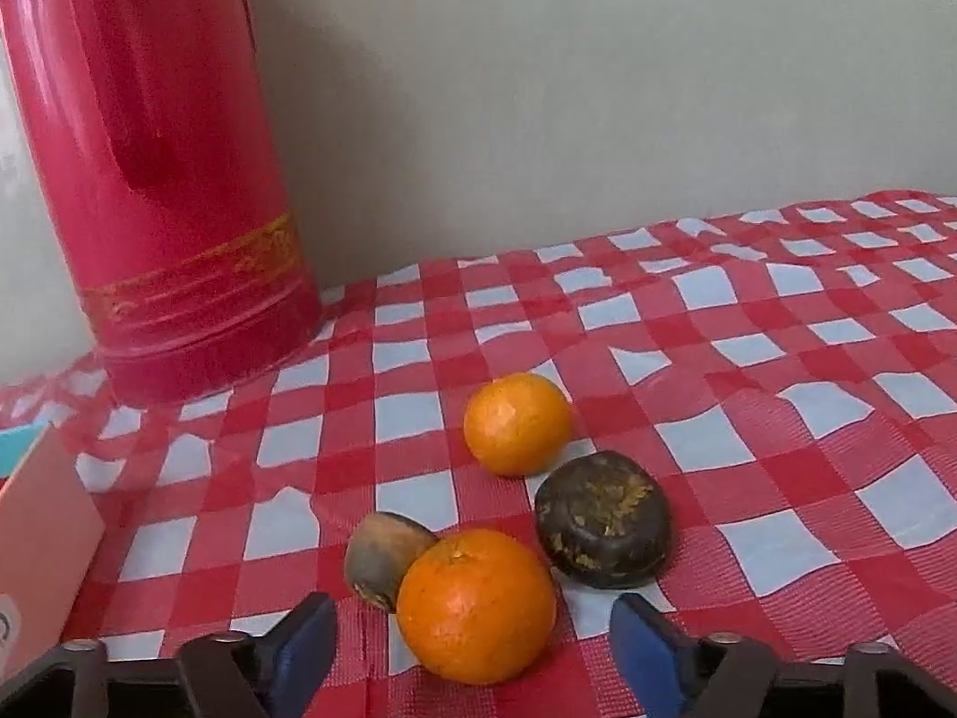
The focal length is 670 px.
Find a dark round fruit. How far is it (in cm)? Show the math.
Location: (601, 515)
Edges: (536, 528), (670, 513)
Size in the image = √((670 − 536)² + (528 − 513)²) = 135 px
True size ≈ 4.0 cm
Distance from the camera = focal length × true size / size in the image = 670 × 4.0 / 135 = 19.9 cm
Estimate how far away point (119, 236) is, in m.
0.302
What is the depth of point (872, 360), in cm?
27.1
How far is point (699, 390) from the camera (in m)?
0.272
